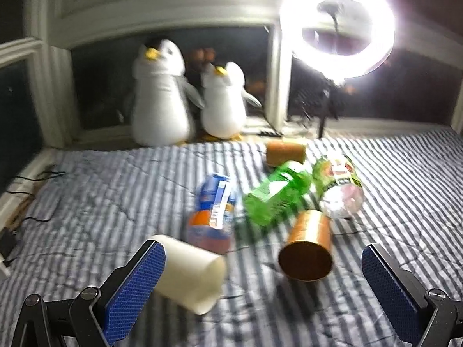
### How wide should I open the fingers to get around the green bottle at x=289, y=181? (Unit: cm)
Around 6.0 cm

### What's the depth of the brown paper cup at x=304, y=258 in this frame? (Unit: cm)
Around 30.9 cm

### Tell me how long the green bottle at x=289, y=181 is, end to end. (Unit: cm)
Around 13.5 cm

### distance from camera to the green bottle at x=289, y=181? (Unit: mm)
Around 399 mm

